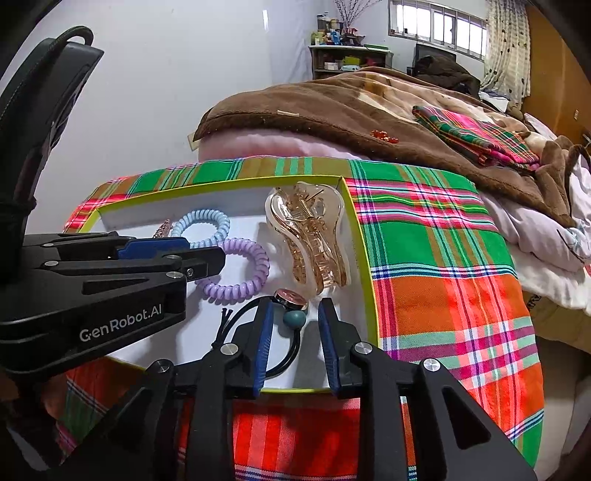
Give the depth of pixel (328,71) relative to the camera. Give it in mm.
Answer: 1647 millimetres.
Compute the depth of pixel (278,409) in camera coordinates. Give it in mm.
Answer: 101 millimetres.
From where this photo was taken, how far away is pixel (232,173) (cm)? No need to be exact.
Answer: 25 centimetres.
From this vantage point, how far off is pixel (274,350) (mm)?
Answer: 123 millimetres.
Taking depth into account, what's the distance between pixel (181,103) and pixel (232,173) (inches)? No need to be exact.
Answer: 38 inches.
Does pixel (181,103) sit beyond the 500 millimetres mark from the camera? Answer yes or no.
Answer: Yes.
